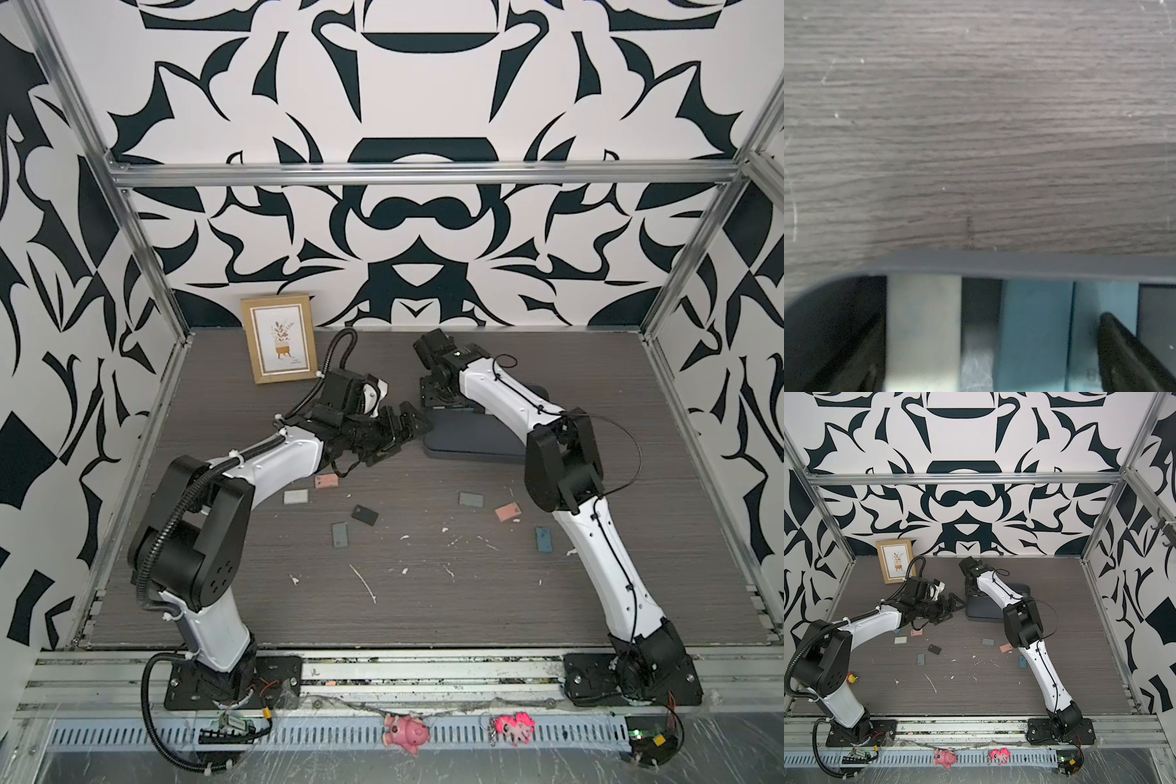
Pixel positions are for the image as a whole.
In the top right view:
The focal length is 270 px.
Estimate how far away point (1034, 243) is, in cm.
10.5
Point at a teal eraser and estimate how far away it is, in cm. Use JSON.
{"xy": [1033, 342], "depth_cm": 9.1}
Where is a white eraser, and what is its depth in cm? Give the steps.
Pixel: (922, 337)
Edges: (887, 338), (960, 340)
Size in pixels = √((960 − 887)² + (340 − 338)²) = 73 px
Real size ≈ 2.3 cm
Distance = focal length × real size ÷ size in pixels = 270 × 2.3 ÷ 73 = 8.5 cm
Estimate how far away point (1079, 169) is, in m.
0.107
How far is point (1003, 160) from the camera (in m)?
0.104
